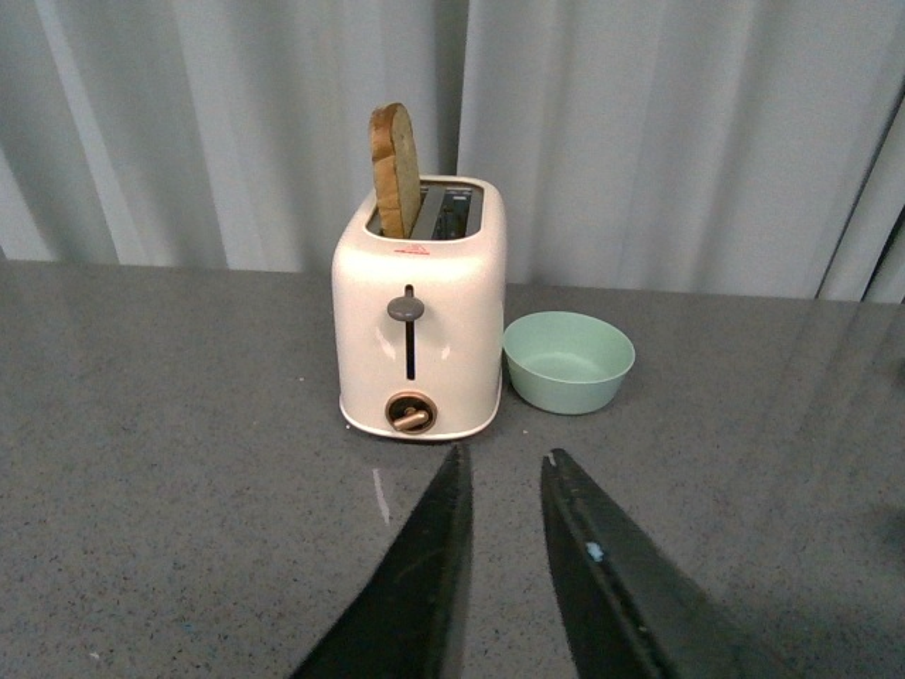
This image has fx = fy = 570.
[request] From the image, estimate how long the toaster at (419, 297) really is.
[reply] Roughly 0.190 m.
